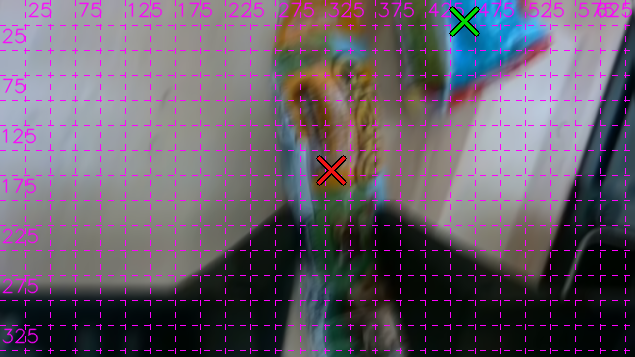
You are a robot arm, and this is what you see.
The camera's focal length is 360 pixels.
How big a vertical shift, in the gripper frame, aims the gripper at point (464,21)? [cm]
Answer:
5.8 cm up
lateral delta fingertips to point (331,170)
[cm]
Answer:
0.4 cm to the left
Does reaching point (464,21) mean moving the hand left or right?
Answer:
right
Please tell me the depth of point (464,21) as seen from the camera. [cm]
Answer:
approx. 8.8 cm
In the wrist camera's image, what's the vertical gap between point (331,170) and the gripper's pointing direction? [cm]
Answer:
2.5 cm up
